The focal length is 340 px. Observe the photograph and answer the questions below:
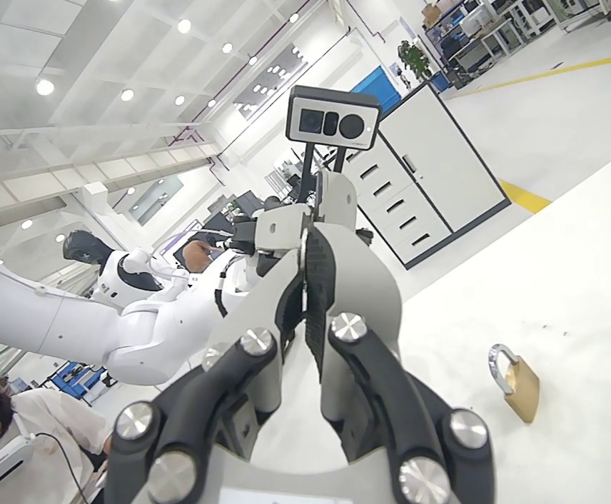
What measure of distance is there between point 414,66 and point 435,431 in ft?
22.997

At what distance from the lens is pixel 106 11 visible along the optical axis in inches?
138.18

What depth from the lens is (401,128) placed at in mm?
1951

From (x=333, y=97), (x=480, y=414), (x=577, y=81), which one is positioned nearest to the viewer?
(x=333, y=97)

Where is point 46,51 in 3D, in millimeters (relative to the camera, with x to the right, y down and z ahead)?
(-2839, -2220, 3356)

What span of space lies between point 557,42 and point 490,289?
563.0cm

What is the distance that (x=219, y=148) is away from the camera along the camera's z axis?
6176mm

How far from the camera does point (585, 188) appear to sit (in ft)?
1.533

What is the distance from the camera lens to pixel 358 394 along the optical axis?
8.3 centimetres

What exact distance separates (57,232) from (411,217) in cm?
553.7

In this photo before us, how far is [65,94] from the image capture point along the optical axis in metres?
3.997

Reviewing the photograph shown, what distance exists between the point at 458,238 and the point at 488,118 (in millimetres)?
2478

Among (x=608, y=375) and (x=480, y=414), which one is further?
(x=480, y=414)

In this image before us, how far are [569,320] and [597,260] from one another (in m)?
0.084

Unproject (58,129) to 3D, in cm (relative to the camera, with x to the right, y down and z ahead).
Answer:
(-340.0, -171.0, 435.1)

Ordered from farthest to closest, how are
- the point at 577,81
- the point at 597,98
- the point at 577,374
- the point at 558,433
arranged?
the point at 577,81 → the point at 597,98 → the point at 577,374 → the point at 558,433

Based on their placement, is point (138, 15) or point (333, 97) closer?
point (333, 97)

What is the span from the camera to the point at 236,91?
614.7 centimetres

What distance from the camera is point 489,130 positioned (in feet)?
11.677

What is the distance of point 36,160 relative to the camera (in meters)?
4.494

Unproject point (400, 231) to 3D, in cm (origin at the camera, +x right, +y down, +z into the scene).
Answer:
(63.0, -14.1, 224.8)

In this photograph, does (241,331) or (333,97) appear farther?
(333,97)

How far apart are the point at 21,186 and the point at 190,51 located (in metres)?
3.284
